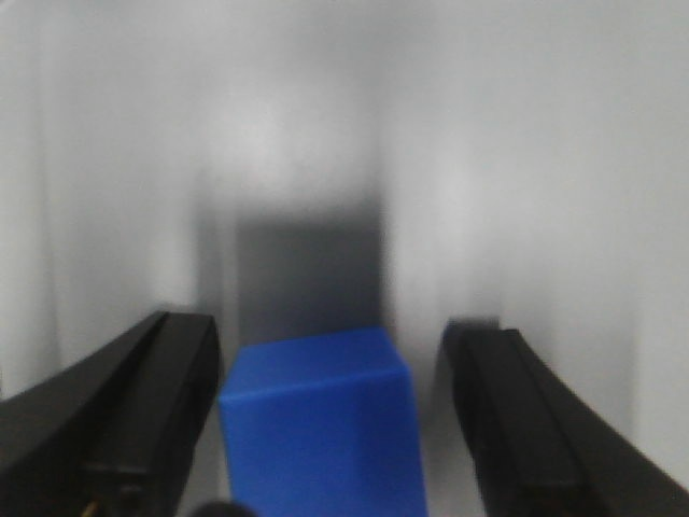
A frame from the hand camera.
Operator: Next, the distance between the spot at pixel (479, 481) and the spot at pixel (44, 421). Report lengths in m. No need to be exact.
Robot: 0.08 m
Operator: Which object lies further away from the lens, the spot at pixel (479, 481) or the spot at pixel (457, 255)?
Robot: the spot at pixel (457, 255)
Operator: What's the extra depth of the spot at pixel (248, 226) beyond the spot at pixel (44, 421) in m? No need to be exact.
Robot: 0.06 m
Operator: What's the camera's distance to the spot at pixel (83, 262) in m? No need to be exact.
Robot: 0.12 m
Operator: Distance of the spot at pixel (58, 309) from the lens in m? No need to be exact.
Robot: 0.12 m
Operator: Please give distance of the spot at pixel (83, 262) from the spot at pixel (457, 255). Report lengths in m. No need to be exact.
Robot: 0.09 m
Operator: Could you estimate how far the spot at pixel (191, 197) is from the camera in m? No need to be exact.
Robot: 0.12 m
